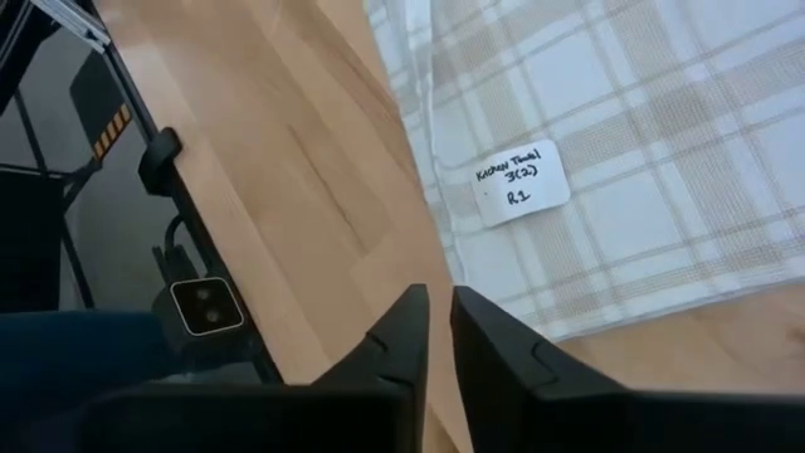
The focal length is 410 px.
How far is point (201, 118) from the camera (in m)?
0.34
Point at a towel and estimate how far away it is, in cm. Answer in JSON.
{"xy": [655, 82], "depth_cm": 18.9}
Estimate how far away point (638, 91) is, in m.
0.19
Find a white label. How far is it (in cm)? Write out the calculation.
Pixel: (521, 188)
Endpoints: (474, 195), (562, 168)
Size in pixels = sqrt((562 - 474)**2 + (195 - 168)**2) = 92 px
Actual size ~ 4.7 cm
Distance from the camera = focal length * actual size / size in pixels = 410 * 4.7 / 92 = 20.9 cm
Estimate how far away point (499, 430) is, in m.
0.07
